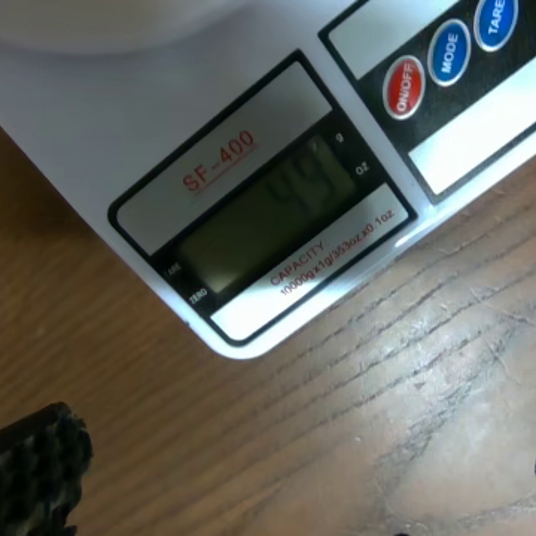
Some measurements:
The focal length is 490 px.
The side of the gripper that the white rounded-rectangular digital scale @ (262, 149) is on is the left.
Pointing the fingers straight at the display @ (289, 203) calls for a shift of 1 cm to the left and 3 cm up.
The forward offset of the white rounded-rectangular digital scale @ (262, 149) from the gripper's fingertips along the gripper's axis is 6 cm.
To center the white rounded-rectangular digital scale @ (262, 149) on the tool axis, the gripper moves 1 cm to the left and 4 cm up.
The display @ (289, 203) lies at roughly 14 cm from the camera.
